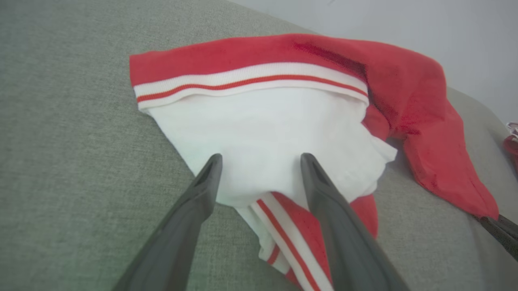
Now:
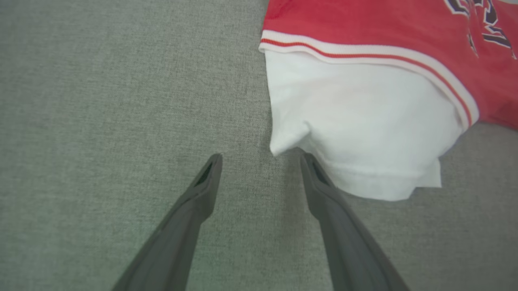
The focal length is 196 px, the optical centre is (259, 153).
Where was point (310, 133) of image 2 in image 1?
moved
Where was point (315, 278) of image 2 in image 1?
out of view
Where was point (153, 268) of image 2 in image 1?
on the gripper
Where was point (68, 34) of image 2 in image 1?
out of view
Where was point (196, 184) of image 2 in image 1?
on the gripper
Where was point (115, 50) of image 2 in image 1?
out of view
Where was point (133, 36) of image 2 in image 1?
out of view
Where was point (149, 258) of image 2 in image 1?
on the gripper
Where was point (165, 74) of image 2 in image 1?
out of view
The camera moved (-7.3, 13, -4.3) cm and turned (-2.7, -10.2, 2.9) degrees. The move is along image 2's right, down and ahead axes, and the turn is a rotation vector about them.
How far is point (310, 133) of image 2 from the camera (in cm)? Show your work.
Match in image 1: it moved, so can't triangulate
Depth ≈ 10.4 cm
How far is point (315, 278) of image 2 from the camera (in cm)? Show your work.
Match in image 1: out of view, so can't triangulate
Depth ≈ 10.8 cm
